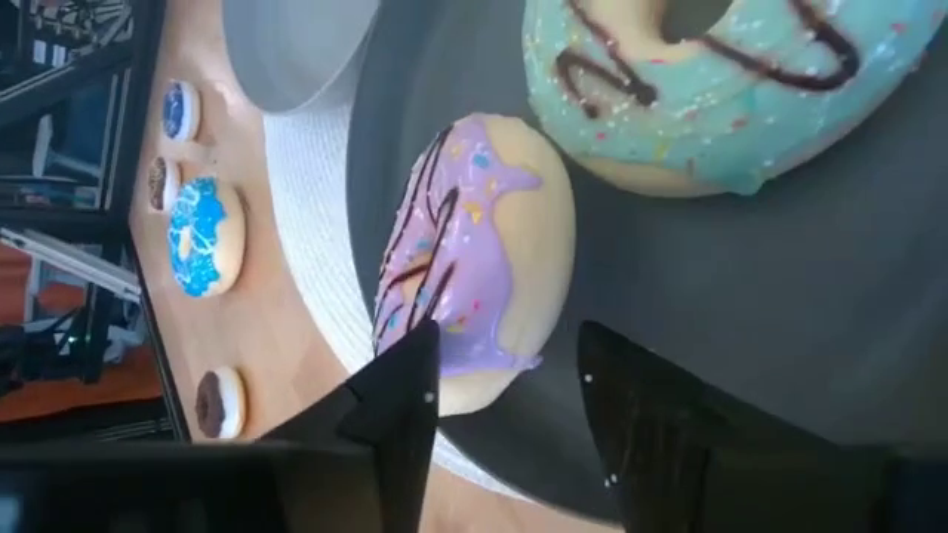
finger-to-dark grey plate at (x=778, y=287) gap (inches) = 2
